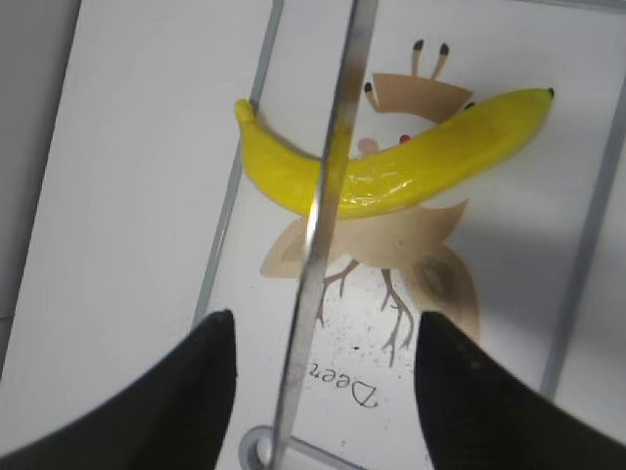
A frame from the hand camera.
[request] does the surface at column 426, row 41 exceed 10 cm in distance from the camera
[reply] Yes
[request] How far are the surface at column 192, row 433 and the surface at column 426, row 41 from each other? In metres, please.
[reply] ~0.268 m
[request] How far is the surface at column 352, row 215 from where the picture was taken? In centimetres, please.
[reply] ~28.2 cm
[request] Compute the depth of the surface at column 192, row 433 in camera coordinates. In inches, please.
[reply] ~3.4 in
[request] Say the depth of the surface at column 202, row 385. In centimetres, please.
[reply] ~9.2 cm
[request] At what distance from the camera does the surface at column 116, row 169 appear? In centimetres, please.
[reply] ~36.3 cm
